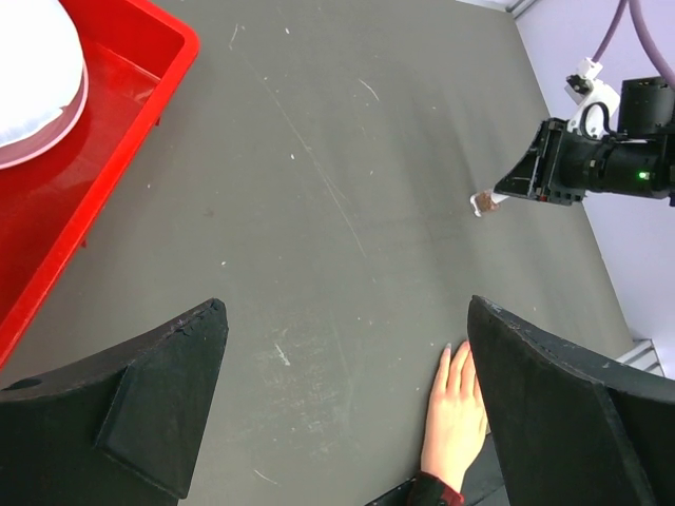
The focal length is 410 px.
**Question:** Could you estimate how far the point at (27, 342) is from the camera (centimetres)?
**Answer:** 33.6 cm

**Question:** Let me check the distance from the point at (514, 54) to the point at (250, 479). Report lengths in centimetres.
**Answer:** 86.0 cm

**Question:** Camera distance of the point at (603, 414) (centimetres)?
**Answer:** 6.8 cm

**Question:** Compare the depth of the point at (648, 194) and the point at (514, 54). Which is farther?
**Answer:** the point at (514, 54)

